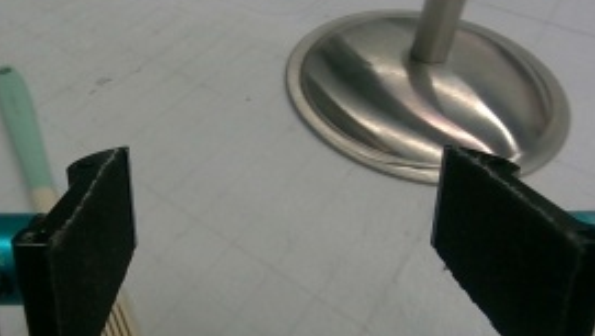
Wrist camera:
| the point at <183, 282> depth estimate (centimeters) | 18.0 |
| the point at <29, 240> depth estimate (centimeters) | 6.3 |
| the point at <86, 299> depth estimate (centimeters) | 7.4 |
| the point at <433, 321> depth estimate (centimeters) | 18.0 |
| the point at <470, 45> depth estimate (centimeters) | 28.5 |
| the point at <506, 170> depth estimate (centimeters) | 9.4 |
